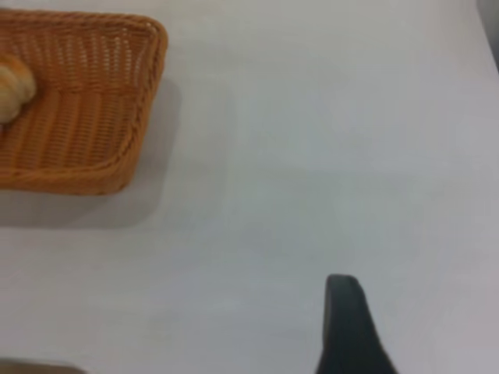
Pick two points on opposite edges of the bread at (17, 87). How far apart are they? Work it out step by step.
Actual size ≈ 5.7 cm
Endpoints: (17, 58), (17, 114)
Apparent size = 114 - 58 = 56 px
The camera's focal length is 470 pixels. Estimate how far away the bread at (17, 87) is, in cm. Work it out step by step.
Distance from the camera = focal length * actual size / apparent size = 470 * 5.7 / 56 = 47.8 cm
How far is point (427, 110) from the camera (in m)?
0.543
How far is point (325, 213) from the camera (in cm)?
47.2
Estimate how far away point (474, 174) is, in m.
0.502
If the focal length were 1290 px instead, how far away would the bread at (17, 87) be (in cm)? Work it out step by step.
Distance from the camera = focal length * actual size / apparent size = 1290 * 5.7 / 56 = 131.3 cm
